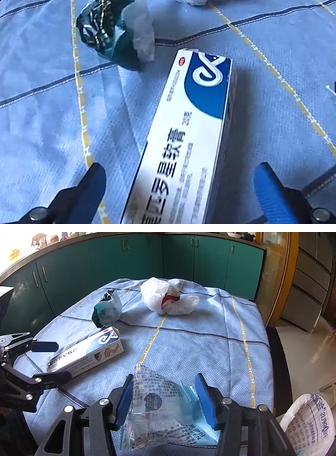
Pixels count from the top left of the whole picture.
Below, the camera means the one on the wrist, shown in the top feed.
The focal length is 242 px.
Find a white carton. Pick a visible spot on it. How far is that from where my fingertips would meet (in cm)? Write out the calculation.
Where the fingertips would meet: pixel (178, 167), depth ≈ 13.1 cm
White carton: pixel (185, 154), depth ≈ 12.5 cm
Forward = object depth - fingertip depth = 12.5 - 13.1 = -0.6 cm
Right of the fingertips ≈ 0.4 cm
Down from the fingertips ≈ -0.8 cm
Distance = √(forward² + right² + down²) = √((-0.6)² + 0.4² + (-0.8)²) = 1.1 cm
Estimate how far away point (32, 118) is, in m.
0.17
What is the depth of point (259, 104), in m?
0.17
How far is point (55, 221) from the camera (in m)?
0.07
